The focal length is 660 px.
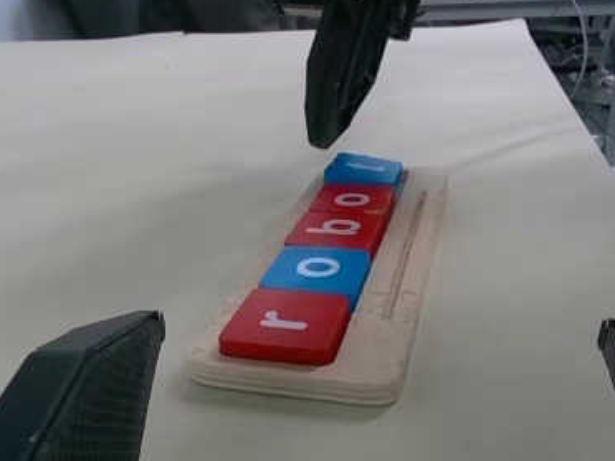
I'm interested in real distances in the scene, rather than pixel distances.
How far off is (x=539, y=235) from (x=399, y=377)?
0.382 feet

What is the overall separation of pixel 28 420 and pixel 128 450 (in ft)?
0.079

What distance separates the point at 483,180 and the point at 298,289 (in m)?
0.139

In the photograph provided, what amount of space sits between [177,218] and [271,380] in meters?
0.133

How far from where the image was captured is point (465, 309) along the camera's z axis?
20.4 centimetres

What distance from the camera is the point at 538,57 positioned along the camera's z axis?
1.763 ft

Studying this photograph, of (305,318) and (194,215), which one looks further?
(194,215)

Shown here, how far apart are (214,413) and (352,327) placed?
0.046 meters

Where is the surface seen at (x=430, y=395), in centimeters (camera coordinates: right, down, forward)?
(3.2, 4.4, 16.7)

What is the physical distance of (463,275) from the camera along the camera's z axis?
227mm

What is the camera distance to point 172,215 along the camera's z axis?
29.0 cm

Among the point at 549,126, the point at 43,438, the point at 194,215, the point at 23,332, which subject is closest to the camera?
the point at 43,438

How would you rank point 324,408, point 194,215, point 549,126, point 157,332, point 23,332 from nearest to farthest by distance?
point 157,332 < point 324,408 < point 23,332 < point 194,215 < point 549,126

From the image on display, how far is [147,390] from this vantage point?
0.096 meters

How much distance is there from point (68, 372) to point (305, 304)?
0.122 m

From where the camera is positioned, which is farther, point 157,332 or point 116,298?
point 116,298

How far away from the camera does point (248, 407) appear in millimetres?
169

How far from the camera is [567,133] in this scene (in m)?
0.361

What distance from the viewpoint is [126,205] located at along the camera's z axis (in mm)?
304

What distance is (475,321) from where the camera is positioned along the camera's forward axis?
19.8 cm

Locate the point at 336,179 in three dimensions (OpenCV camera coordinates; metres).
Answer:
(0.012, -0.021, 0.282)

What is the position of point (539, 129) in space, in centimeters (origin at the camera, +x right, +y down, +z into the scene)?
(13.1, -5.6, 36.8)

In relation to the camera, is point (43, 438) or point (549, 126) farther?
point (549, 126)
